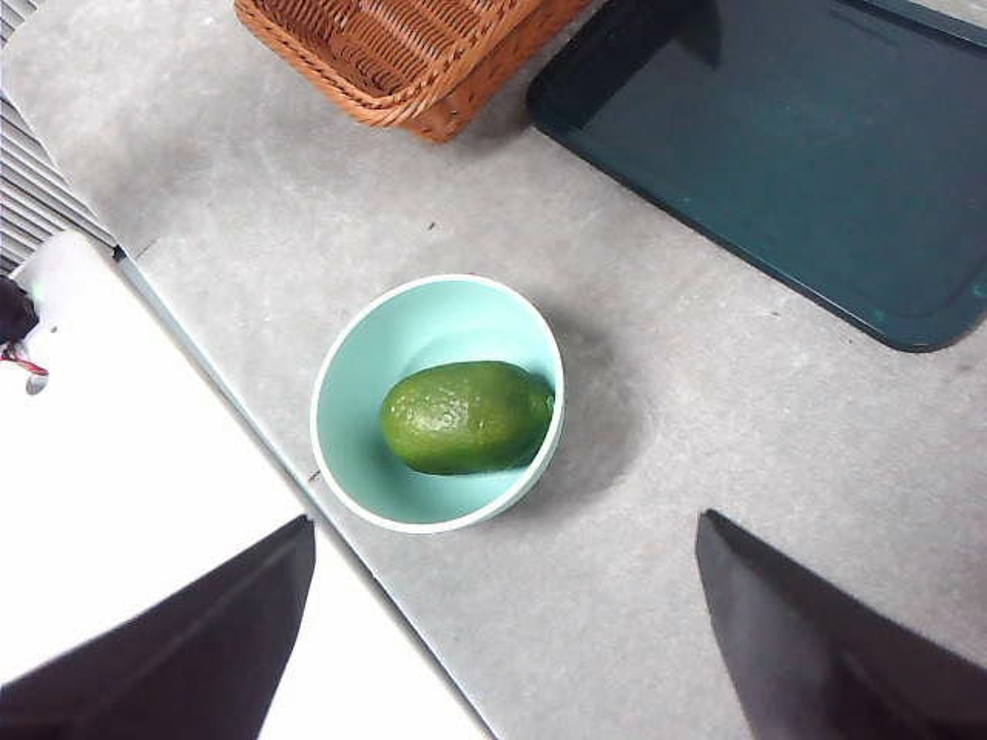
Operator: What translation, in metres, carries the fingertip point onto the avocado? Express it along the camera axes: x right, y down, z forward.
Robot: [-0.018, -0.008, 0.180]
